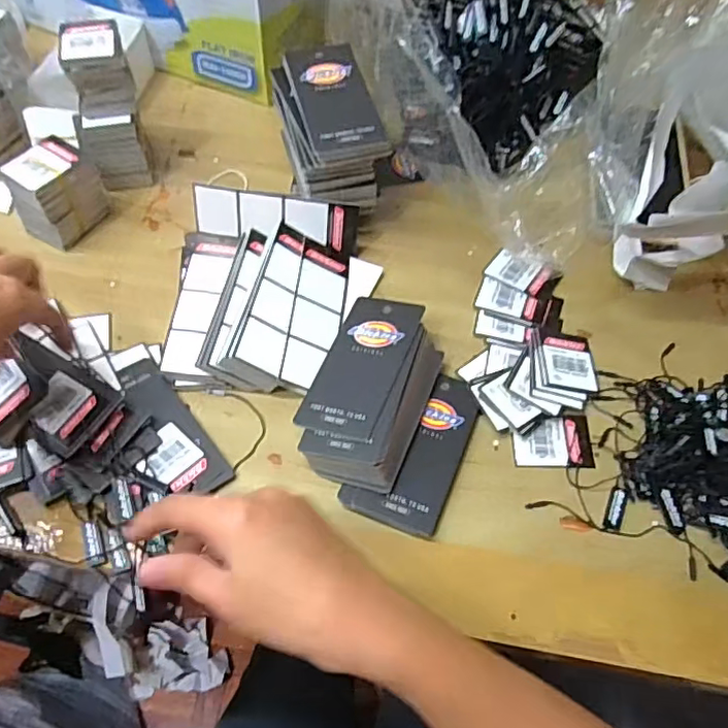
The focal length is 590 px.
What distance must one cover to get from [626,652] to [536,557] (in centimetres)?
6.6

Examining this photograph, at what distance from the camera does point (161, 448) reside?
0.351 m

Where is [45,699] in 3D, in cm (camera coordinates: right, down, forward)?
(-53.9, 56.9, 90.1)

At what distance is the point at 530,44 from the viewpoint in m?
0.505

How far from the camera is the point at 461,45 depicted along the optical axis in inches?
19.88

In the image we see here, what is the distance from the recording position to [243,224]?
1.471 ft

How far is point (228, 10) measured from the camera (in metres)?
0.507

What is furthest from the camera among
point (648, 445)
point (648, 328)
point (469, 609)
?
point (648, 328)

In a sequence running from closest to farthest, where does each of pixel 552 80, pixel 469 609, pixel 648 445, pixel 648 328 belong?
pixel 469 609
pixel 648 445
pixel 648 328
pixel 552 80

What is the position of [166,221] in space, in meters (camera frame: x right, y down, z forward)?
(-0.155, -0.106, 0.476)

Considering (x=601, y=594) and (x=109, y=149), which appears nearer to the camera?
(x=601, y=594)

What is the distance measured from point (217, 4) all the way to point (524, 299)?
1.098 feet

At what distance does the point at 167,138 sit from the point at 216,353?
0.829 feet

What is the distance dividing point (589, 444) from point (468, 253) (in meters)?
0.174

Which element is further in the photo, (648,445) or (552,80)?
(552,80)

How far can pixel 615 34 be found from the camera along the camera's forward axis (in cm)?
35.9

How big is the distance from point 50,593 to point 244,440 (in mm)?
847

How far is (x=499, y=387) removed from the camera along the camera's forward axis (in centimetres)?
38.5

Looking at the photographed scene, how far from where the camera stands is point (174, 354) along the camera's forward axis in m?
0.383

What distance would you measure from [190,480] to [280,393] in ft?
0.271

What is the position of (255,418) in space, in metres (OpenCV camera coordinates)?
(-0.071, 0.038, 0.375)

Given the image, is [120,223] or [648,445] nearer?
[648,445]

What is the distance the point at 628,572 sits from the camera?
33.0 centimetres
